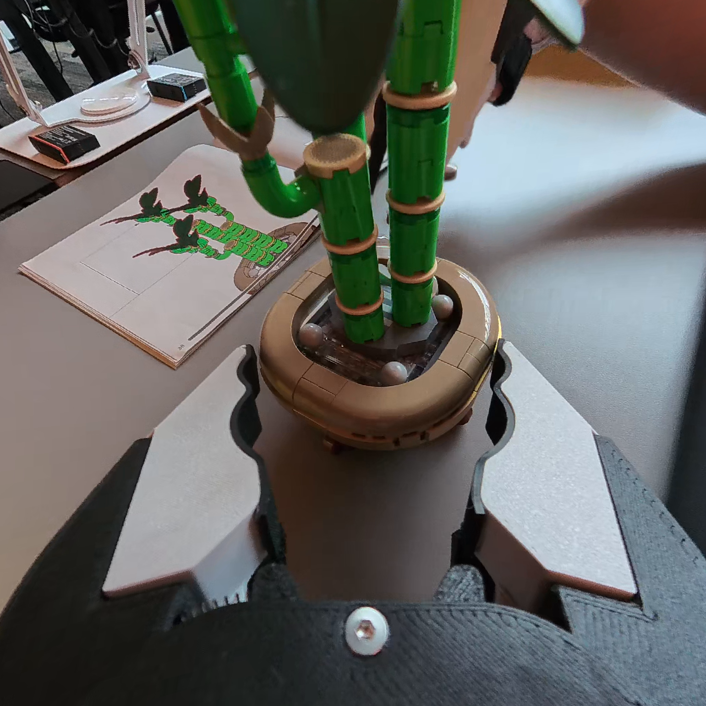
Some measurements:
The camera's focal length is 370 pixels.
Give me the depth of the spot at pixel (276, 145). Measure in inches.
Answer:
14.0 inches.
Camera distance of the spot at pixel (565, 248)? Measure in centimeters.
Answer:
24.1 centimeters.
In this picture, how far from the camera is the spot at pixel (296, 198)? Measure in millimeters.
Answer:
95 millimeters.
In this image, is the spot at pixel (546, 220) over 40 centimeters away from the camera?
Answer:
Nope.
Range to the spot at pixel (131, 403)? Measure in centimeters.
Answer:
21.1 centimeters.
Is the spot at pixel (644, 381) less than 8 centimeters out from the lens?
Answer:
Nope.
